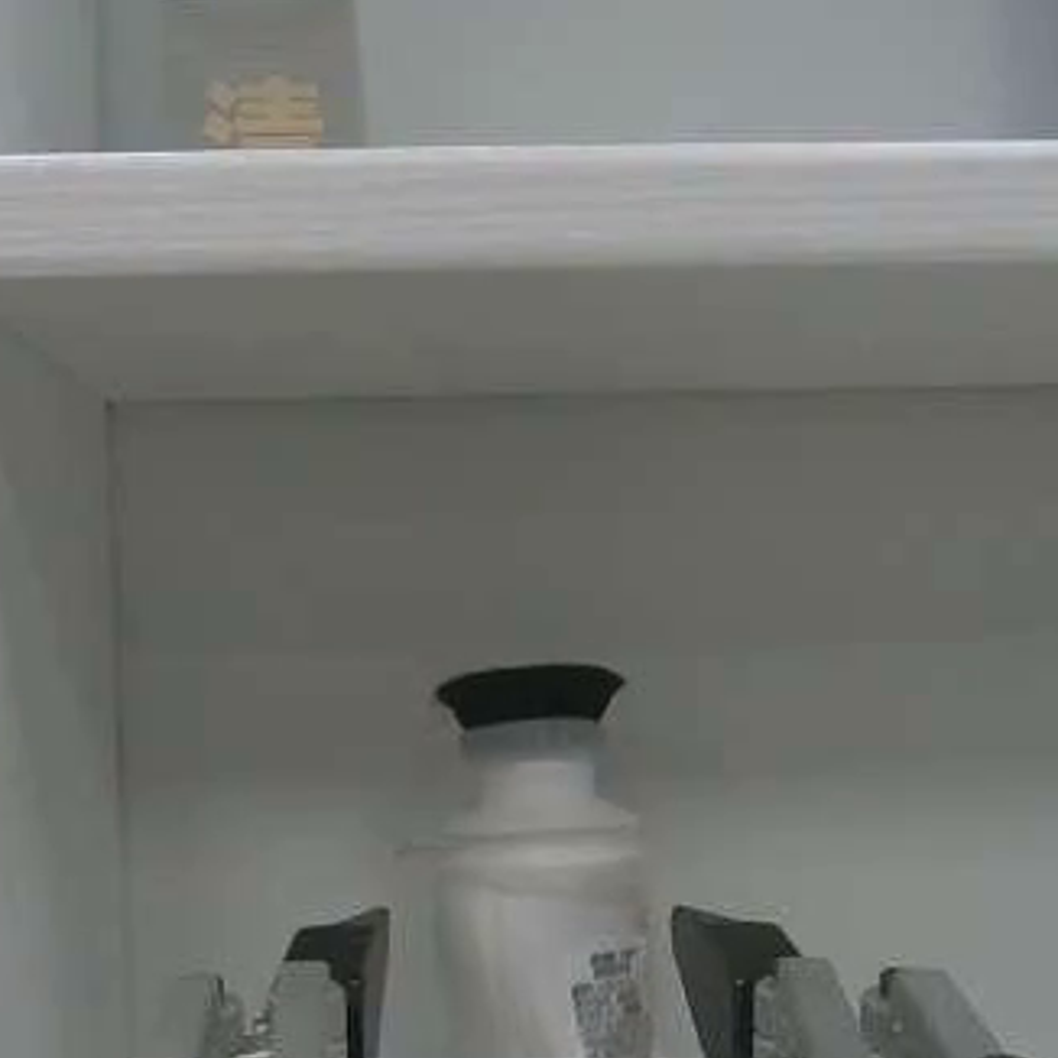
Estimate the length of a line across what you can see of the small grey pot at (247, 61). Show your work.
Physical size ≈ 3.2 cm
Edges: (163, 61), (358, 61)
Size in the image = 358 − 163 = 195 px
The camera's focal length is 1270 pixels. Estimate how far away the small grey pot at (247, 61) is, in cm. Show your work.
Depth = focal length × physical size ÷ size in the image = 1270 × 3.2 ÷ 195 = 20.8 cm
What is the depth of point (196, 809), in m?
0.261
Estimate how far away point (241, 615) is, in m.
0.262
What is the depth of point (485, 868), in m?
0.213
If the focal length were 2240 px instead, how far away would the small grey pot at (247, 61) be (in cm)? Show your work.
Depth = focal length × physical size ÷ size in the image = 2240 × 3.2 ÷ 195 = 36.8 cm
